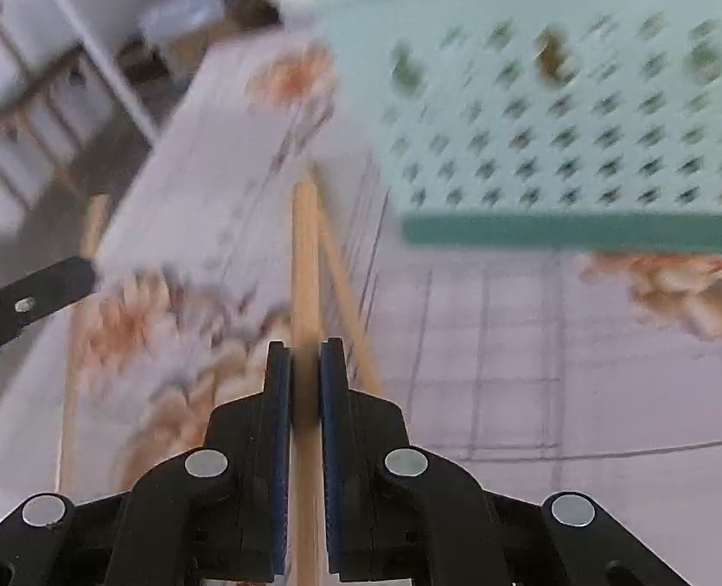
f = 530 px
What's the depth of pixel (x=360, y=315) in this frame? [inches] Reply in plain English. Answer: That's 10 inches.
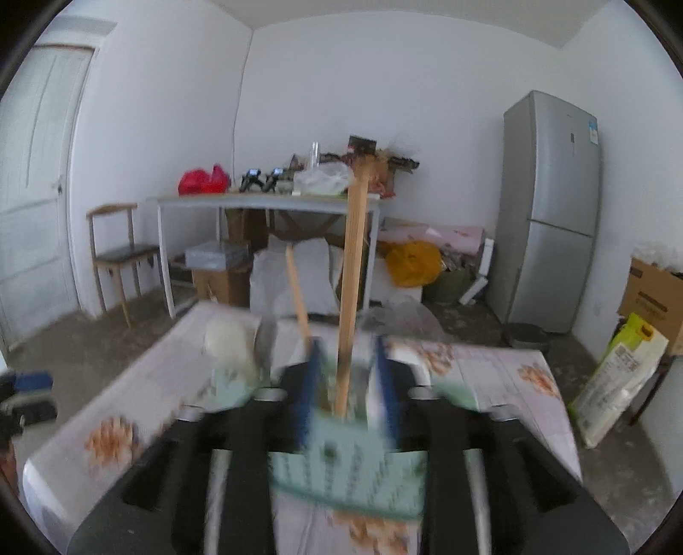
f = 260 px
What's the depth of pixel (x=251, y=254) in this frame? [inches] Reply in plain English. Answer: That's 61 inches.
